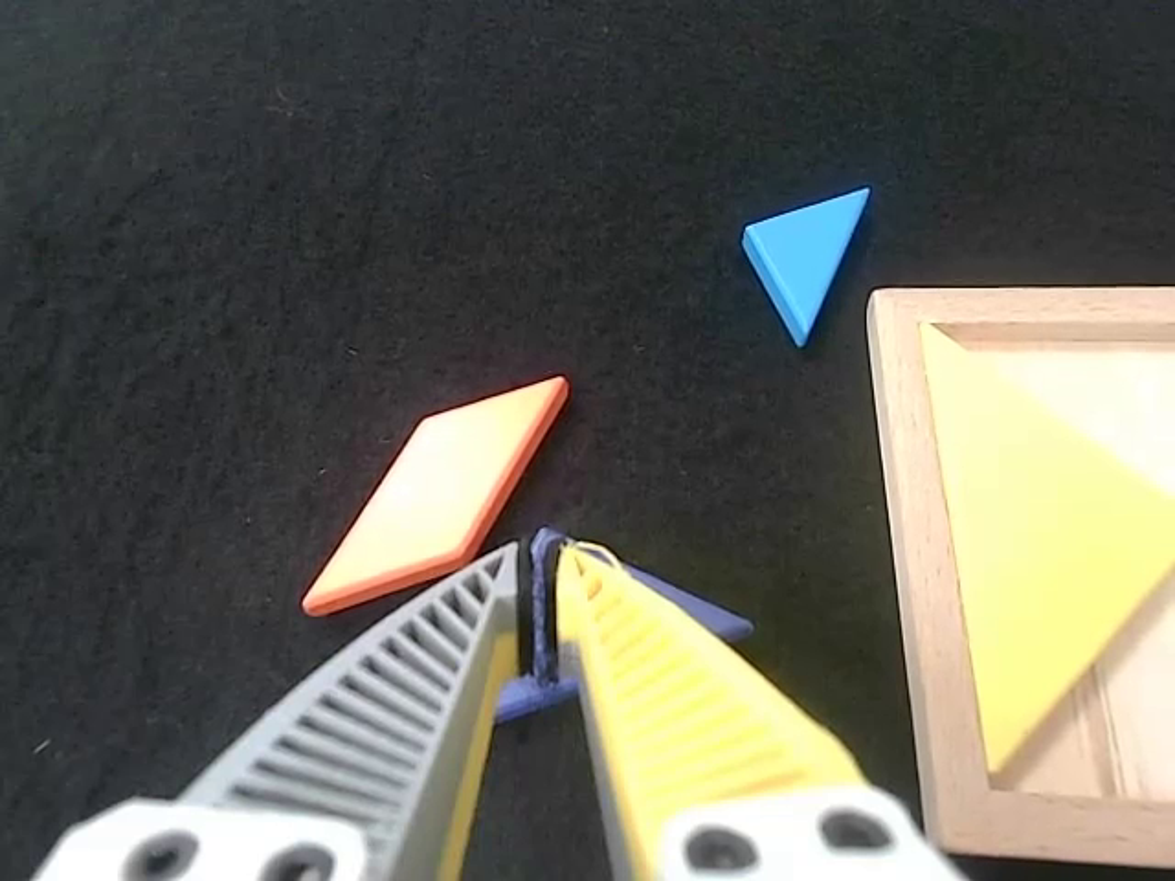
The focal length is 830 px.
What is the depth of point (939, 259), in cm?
20.5
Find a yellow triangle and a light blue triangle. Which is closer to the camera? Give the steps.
Yellow triangle: pixel (1029, 553), depth ≈ 16.8 cm
Light blue triangle: pixel (805, 256), depth ≈ 20.4 cm
Comparison: 16.8 < 20.4
Closer to the camera: yellow triangle
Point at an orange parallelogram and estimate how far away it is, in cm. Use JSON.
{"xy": [441, 487], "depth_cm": 18.6}
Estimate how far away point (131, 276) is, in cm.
23.0
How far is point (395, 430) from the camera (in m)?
0.200
